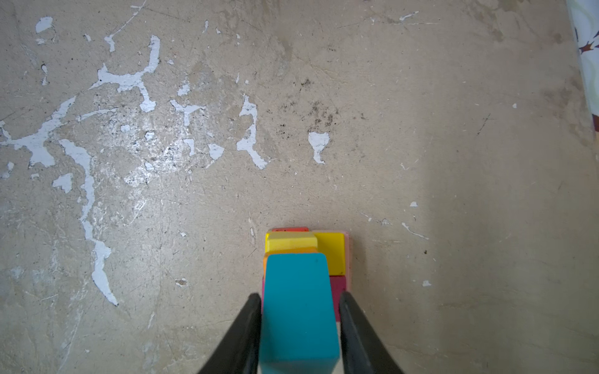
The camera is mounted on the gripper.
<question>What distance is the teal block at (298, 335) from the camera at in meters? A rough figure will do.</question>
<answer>0.08 m</answer>
